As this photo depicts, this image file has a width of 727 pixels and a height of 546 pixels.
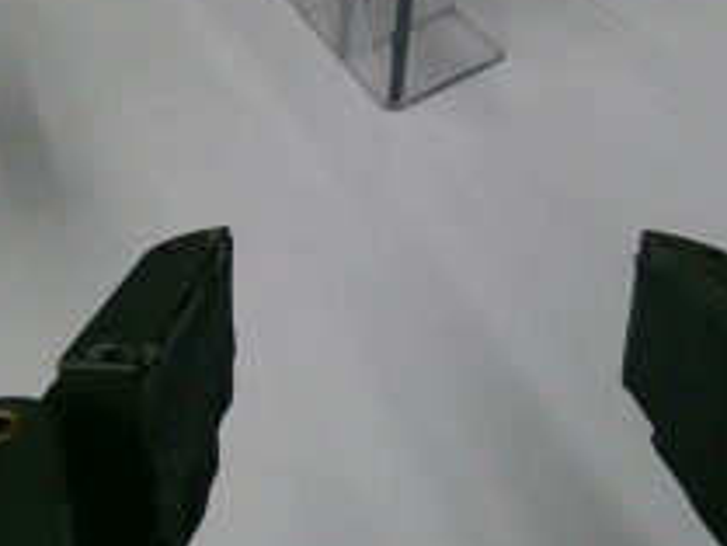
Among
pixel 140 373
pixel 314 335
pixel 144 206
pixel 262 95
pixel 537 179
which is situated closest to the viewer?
pixel 140 373

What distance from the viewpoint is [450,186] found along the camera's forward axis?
0.28 metres

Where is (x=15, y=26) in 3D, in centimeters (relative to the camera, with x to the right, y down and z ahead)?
(-18.0, -12.8, 38.1)

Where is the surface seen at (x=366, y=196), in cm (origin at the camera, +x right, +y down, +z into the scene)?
(0.1, -2.9, 28.3)

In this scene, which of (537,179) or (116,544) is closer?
(116,544)

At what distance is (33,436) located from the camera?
0.214ft

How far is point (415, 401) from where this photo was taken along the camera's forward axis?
0.23 meters

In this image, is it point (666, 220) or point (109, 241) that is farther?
point (109, 241)

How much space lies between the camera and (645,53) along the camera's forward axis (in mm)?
306

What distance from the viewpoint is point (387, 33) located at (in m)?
0.28

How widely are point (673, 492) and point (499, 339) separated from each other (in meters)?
0.07

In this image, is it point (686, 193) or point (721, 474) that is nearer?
point (721, 474)

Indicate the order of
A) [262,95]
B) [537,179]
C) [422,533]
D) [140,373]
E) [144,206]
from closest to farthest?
[140,373], [422,533], [537,179], [144,206], [262,95]

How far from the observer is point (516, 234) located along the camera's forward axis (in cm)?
26.3

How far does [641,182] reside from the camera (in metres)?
0.27

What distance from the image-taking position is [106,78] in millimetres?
347

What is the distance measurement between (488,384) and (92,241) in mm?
161

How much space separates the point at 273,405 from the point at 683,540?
0.399 ft

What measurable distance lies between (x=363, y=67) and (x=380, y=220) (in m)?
0.07

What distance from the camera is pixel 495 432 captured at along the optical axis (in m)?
0.23

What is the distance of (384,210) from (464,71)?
0.08 metres

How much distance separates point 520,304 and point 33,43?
0.919ft

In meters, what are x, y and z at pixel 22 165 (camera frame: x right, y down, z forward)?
(-0.147, -0.047, 0.321)
